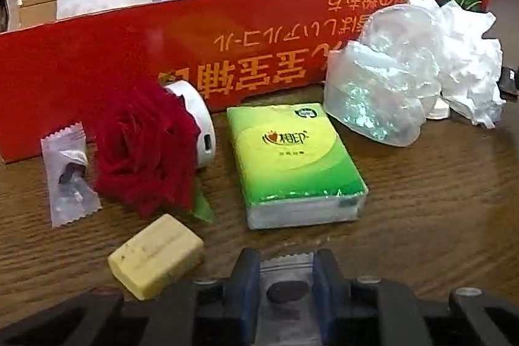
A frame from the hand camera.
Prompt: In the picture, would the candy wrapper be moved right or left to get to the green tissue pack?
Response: Right.

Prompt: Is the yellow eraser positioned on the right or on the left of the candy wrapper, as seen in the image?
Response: Right.

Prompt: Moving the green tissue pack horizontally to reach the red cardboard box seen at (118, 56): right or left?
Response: Left.

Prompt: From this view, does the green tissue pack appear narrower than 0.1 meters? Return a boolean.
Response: True

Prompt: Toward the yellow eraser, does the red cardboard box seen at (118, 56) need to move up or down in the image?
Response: Down.

